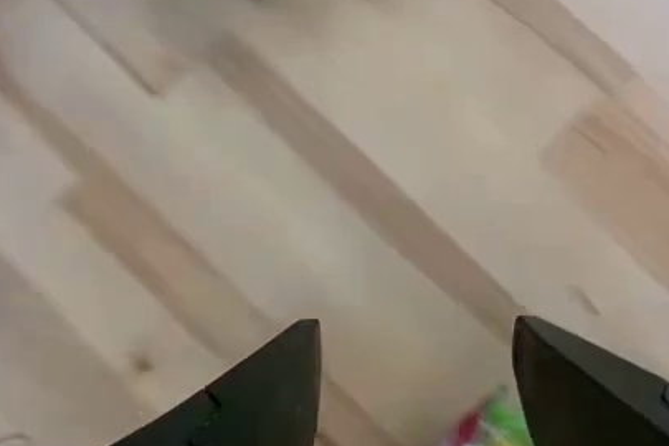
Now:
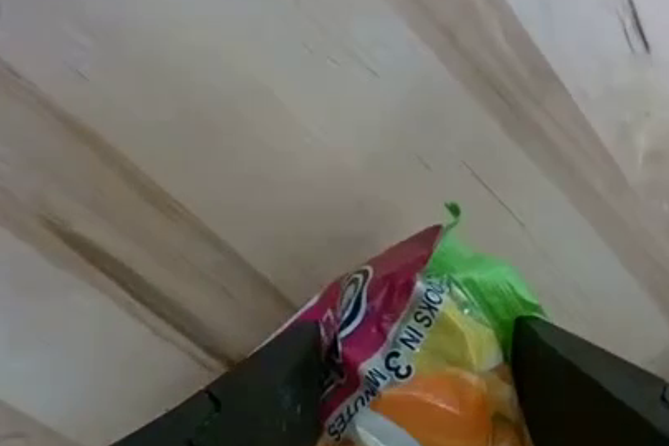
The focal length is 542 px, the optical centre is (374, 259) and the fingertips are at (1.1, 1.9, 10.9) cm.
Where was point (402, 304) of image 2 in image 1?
[470, 432]
